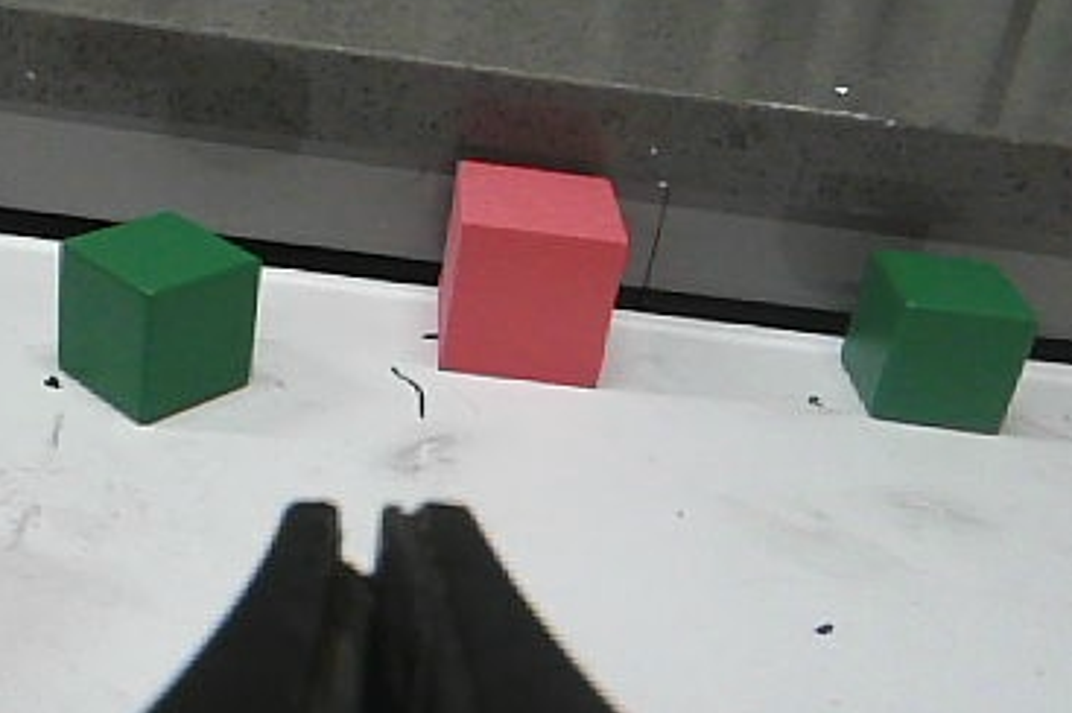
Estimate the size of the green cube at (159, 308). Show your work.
Real size ≈ 7.1 cm
Endpoints: (159, 214), (159, 416)
Size in pixels = 416 - 214 = 202 px
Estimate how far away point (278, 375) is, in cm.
50.6
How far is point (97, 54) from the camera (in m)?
0.550
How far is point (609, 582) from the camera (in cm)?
42.2
